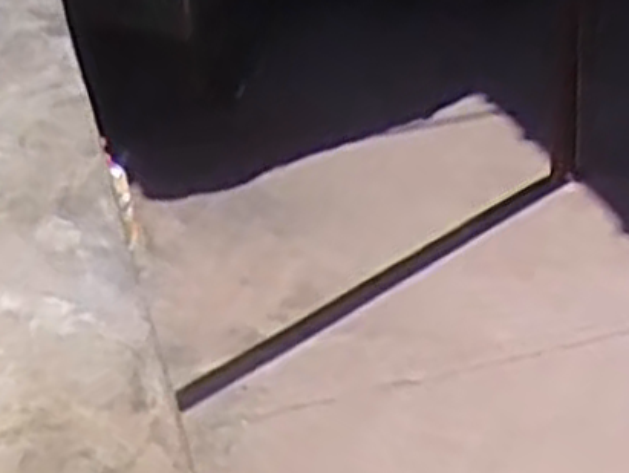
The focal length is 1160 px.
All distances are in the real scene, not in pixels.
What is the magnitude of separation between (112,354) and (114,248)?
10.1 cm

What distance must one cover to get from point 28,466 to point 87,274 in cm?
14.9

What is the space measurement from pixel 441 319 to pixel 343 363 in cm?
21.1

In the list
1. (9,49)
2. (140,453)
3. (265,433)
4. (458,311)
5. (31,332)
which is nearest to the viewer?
(140,453)

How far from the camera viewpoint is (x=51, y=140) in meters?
0.764

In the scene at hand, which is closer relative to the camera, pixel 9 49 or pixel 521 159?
pixel 9 49

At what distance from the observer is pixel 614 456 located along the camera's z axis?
185.5cm

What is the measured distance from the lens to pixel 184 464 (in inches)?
19.42

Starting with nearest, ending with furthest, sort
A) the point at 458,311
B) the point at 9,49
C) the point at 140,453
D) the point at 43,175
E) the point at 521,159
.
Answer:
1. the point at 140,453
2. the point at 43,175
3. the point at 9,49
4. the point at 458,311
5. the point at 521,159

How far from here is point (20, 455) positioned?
493 mm

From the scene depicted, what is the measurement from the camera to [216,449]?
1.839 metres

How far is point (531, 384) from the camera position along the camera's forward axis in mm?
2009

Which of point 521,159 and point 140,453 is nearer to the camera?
point 140,453

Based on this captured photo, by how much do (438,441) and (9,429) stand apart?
1463 millimetres

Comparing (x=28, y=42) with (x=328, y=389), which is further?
(x=328, y=389)

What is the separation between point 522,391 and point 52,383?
1.557 meters

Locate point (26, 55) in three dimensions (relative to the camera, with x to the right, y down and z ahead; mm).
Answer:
(-227, -142, 900)

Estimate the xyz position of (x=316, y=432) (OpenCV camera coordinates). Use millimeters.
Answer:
(1, 319, 1925)

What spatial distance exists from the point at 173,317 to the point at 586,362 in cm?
74.7

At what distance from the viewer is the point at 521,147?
2725 mm

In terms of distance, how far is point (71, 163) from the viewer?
735 millimetres

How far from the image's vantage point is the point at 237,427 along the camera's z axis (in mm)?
1932

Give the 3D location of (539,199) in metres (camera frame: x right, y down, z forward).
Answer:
(0.469, -0.078, 2.465)
